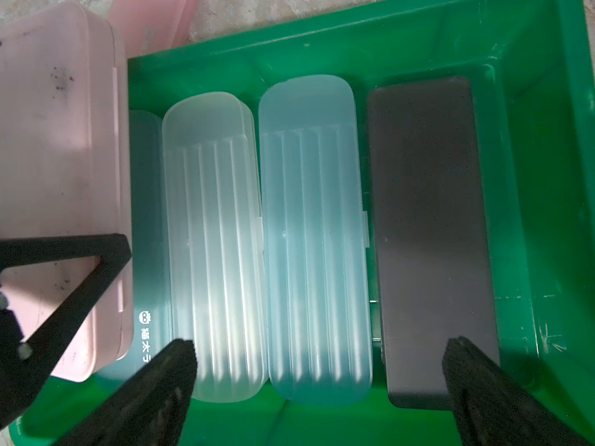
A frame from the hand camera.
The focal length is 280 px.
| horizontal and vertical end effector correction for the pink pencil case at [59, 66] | 139 mm left and 80 mm up |
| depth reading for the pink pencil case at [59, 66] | 152 mm |
